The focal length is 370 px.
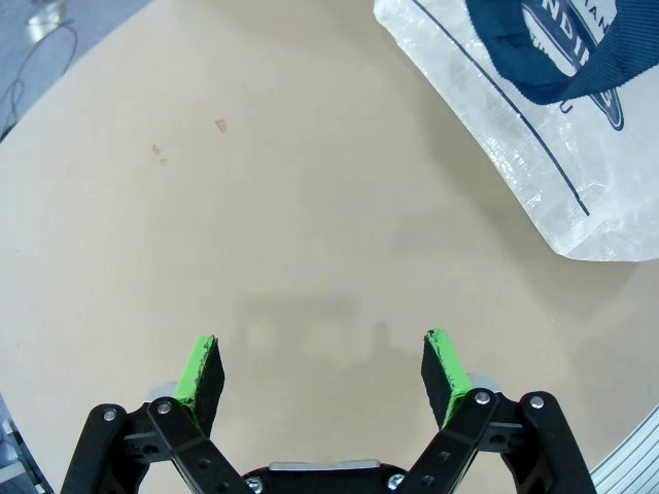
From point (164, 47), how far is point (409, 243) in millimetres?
283

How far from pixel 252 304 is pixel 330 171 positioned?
0.358 feet

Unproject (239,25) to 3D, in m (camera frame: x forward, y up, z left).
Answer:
(0.277, 0.214, 0.087)

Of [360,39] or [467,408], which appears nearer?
[467,408]

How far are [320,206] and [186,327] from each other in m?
0.13

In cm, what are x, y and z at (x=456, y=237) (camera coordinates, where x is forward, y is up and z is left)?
(25.1, 1.9, -8.4)

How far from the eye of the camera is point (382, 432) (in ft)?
0.79

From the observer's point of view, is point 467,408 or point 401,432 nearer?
point 467,408

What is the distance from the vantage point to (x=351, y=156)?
0.856 ft

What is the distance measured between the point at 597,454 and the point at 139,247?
412mm

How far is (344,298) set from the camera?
252mm

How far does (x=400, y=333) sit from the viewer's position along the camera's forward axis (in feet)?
0.81

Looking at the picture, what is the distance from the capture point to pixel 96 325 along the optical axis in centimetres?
25.8

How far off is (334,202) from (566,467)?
0.22 metres

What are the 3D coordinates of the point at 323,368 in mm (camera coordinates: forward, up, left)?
(248, -72, 9)

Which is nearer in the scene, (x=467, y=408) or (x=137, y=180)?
(x=467, y=408)

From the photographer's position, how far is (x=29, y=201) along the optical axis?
0.27 meters

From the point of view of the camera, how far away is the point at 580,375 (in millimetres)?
236

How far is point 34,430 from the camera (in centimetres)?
25.0

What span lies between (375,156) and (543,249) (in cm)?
14.3

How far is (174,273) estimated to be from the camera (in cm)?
25.9
